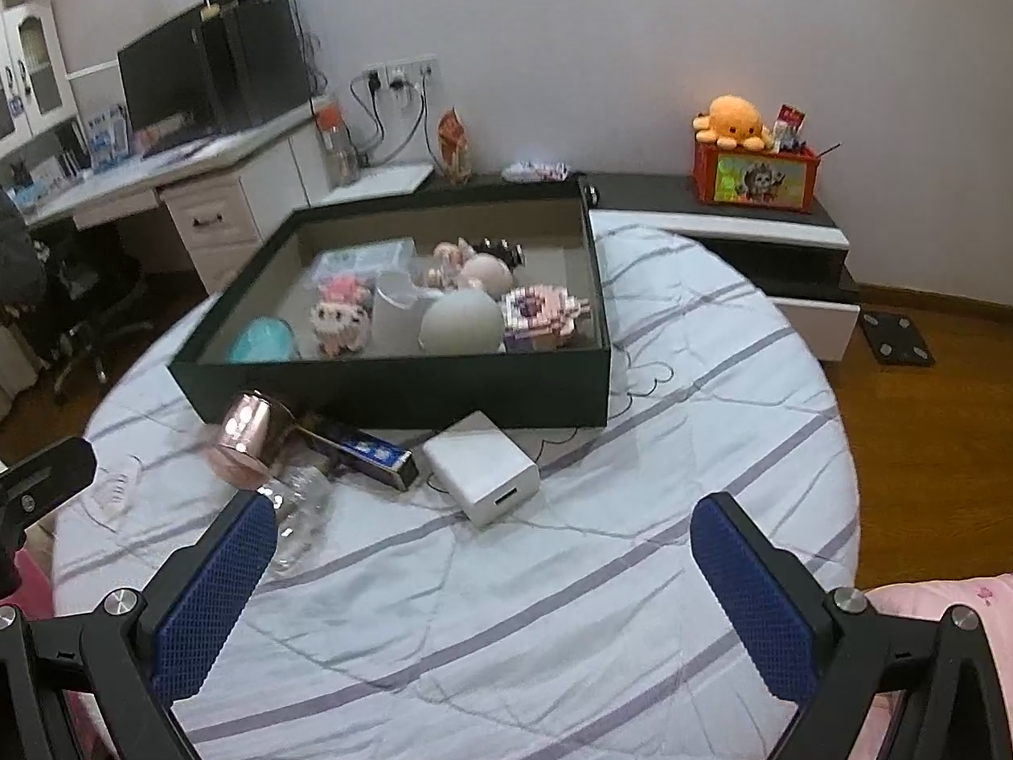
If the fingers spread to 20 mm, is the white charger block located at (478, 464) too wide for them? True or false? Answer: true
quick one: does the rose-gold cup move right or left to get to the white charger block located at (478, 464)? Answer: right
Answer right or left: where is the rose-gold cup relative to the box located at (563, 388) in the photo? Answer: left
